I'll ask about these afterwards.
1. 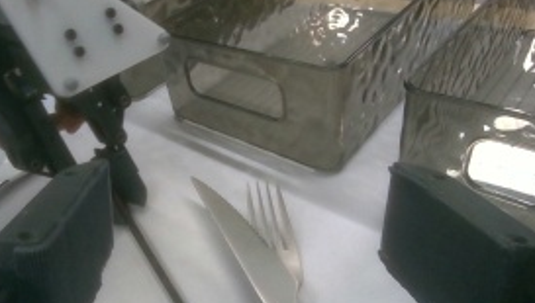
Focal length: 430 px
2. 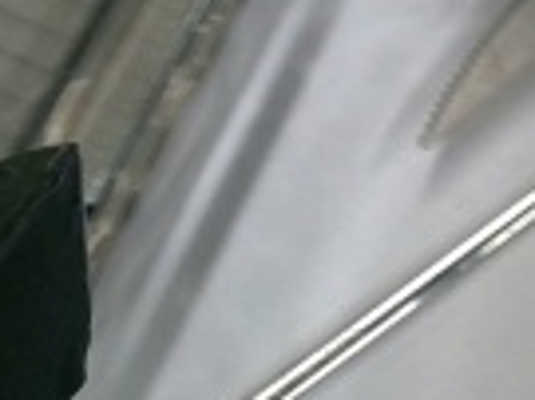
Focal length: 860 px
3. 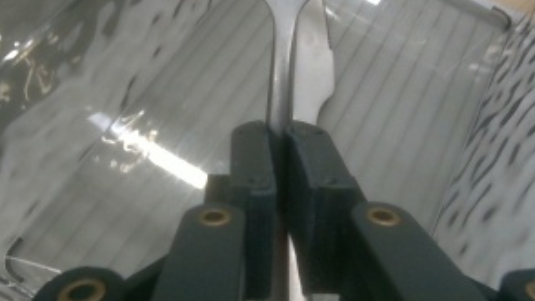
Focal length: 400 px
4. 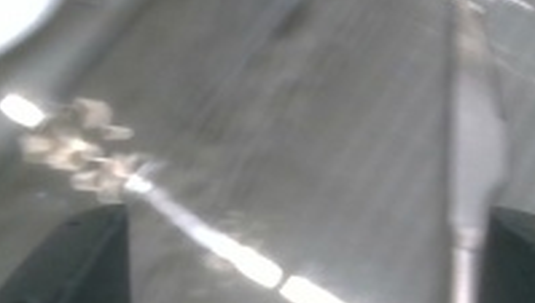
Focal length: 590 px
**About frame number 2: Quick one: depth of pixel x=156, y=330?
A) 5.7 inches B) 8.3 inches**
B)

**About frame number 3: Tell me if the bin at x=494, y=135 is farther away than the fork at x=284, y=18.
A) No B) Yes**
B)

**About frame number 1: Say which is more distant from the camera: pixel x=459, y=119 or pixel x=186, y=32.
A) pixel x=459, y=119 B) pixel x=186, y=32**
B)

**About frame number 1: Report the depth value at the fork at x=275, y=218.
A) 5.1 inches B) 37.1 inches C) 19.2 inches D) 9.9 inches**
D)

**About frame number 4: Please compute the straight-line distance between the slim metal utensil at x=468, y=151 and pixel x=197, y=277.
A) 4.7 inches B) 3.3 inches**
A)

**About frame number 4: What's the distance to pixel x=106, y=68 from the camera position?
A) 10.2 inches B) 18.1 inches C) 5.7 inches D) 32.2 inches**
A)

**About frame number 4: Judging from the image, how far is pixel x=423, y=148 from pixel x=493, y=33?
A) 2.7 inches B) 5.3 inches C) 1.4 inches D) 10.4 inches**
A)

